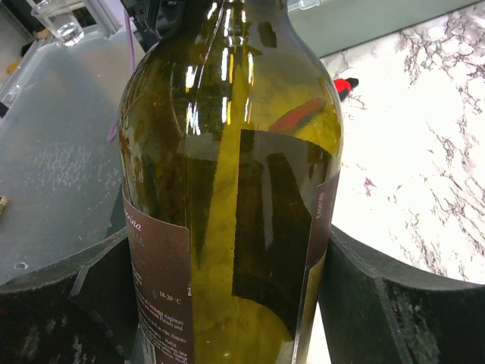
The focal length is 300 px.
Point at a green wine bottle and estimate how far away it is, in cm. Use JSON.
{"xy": [231, 132], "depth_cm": 7.0}
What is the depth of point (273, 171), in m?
0.07
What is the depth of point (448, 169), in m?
0.34
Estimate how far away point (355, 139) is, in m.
0.40
